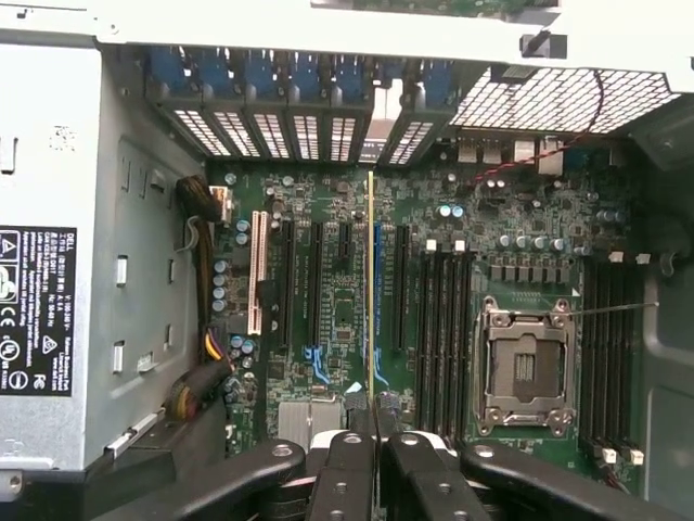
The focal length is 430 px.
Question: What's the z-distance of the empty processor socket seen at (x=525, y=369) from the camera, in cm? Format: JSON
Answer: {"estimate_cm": 31.3}

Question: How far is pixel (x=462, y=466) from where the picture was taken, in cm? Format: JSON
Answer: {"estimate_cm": 9.8}

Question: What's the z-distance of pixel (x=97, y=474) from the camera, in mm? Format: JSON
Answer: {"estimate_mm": 166}

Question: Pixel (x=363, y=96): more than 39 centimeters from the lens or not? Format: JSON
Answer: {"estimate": false}

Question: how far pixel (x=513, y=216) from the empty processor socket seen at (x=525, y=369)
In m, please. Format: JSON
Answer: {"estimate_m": 0.113}

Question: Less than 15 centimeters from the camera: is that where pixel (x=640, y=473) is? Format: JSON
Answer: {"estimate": false}

